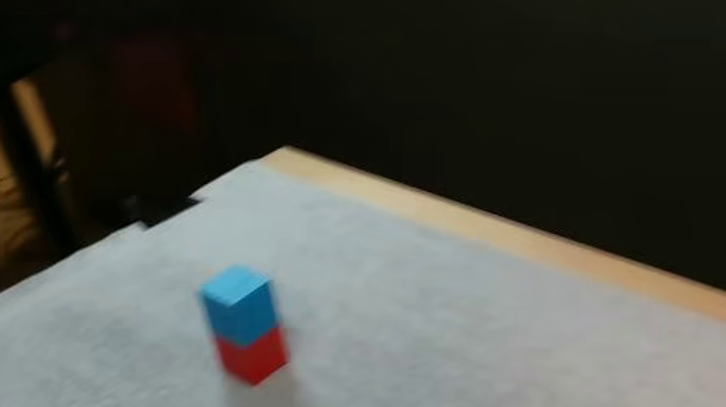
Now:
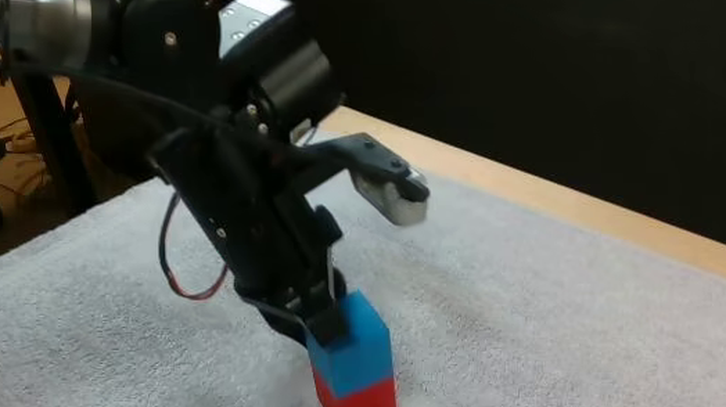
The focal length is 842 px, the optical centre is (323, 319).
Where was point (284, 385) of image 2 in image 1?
[258, 404]
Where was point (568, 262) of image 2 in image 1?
[515, 289]
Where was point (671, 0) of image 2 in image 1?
[605, 54]
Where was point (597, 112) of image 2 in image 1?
[546, 157]
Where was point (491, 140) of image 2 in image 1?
[451, 184]
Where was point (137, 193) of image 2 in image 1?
[118, 238]
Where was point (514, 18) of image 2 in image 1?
[467, 73]
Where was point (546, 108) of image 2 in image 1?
[499, 154]
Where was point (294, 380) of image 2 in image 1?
[267, 399]
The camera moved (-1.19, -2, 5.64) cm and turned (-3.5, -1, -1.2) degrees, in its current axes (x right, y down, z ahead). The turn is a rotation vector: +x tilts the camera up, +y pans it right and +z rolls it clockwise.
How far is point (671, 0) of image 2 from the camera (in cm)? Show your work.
Same point in image 1: (605, 54)
Lens distortion: small
With the camera's turn undone = (605, 54) rotated by (3.5, 1, 1.2) degrees = (634, 1)
Parallax in x = 634 - 671 = -37 px
Pixels from centre = 634 - 323 = 311 px
Depth = (focal length * move right - pixels from centre * move ahead) / parallax = (842 * (-1.19) - 311 * 5.64) / (-37) = (-1001.98 - 1754.04) / (-37) = -2756.02 / (-37) = 74.5 cm
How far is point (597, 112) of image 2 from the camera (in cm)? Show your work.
Same point in image 1: (546, 157)
Lens distortion: small
With the camera's turn undone = (546, 157) rotated by (3.5, 1, 1.2) degrees = (569, 107)
Parallax in x = 569 - 597 = -28 px
Pixels from centre = 569 - 323 = 246 px
Depth = (focal length * move right - pixels from centre * move ahead) / parallax = (842 * (-1.19) - 246 * 5.64) / (-28) = (-1001.98 - 1387.44) / (-28) = -2389.42 / (-28) = 85.3 cm
